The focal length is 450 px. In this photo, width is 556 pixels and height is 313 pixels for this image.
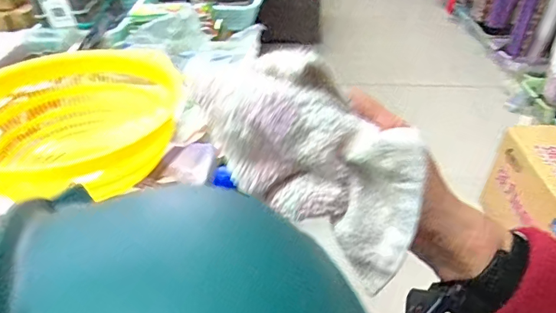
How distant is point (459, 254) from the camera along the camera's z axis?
0.321 meters

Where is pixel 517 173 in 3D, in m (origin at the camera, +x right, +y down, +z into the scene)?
(0.629, 0.044, 1.184)

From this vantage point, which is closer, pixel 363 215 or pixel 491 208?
pixel 363 215

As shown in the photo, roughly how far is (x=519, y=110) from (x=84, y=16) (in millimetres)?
1611

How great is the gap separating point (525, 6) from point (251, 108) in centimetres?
211.6

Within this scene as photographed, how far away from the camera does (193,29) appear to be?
952 millimetres

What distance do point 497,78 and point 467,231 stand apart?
1862 mm

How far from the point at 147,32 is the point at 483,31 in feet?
6.676

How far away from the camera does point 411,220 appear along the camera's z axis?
0.300 m

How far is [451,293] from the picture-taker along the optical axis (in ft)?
1.106

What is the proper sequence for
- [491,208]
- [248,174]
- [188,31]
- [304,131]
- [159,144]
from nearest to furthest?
[304,131] → [248,174] → [159,144] → [188,31] → [491,208]

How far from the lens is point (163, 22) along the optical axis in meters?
0.950

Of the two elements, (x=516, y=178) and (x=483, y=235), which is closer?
(x=483, y=235)

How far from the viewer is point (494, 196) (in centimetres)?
125.2

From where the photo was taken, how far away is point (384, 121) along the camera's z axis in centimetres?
33.8

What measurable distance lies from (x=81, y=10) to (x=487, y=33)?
6.795 ft

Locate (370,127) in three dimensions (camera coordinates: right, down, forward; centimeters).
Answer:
(6.1, -1.9, 29.5)

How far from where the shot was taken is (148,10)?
4.013ft

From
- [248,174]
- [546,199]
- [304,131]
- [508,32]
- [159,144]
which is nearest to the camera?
[304,131]

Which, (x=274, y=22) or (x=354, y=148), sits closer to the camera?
(x=354, y=148)

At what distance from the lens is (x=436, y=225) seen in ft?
1.019

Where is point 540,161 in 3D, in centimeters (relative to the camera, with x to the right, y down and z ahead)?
(65.4, 1.2, 112.5)

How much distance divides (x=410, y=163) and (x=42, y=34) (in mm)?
1005
